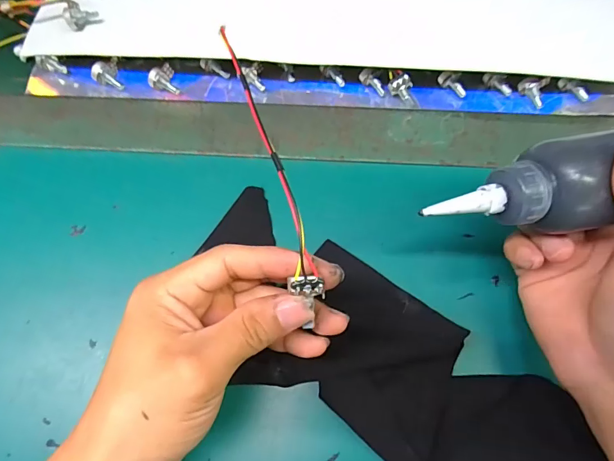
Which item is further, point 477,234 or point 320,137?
point 320,137

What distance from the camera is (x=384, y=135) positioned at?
0.310m

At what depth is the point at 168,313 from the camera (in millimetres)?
178

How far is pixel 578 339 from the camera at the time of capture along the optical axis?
0.206 metres

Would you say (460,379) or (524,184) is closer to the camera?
(524,184)

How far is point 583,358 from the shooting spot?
20.3cm

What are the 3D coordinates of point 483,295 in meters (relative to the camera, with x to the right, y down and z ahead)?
(0.116, 0.043, 0.267)

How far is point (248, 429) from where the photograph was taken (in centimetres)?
29.3

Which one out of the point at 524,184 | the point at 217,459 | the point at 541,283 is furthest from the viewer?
the point at 217,459

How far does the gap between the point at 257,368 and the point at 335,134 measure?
0.585 feet

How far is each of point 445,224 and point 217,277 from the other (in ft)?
0.560

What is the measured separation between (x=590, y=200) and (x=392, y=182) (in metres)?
0.130

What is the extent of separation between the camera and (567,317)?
0.215 meters

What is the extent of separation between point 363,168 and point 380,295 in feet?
0.321

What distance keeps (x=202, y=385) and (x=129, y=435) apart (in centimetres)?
3.4

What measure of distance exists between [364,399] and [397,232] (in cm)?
11.3

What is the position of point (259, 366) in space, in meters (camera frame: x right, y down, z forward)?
(-0.028, 0.082, 0.244)

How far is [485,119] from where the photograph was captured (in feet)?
1.029

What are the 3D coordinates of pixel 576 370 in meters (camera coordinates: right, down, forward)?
(0.137, 0.071, 0.207)

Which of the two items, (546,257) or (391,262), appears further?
(391,262)

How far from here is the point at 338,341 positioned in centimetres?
25.0

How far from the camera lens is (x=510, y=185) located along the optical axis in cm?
19.3

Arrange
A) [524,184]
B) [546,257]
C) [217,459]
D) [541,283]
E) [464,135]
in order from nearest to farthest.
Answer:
[524,184] < [546,257] < [541,283] < [217,459] < [464,135]
